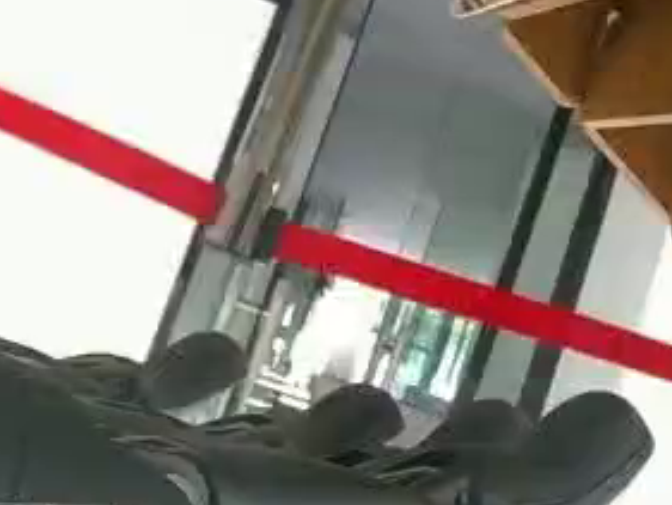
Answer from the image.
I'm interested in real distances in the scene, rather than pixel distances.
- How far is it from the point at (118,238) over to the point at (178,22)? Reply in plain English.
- approx 0.64 meters
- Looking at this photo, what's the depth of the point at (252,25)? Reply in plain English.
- 2.93 meters or so.
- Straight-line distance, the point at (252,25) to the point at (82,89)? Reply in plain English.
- ~0.51 meters
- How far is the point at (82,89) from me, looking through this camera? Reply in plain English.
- Estimated at 2.82 meters.
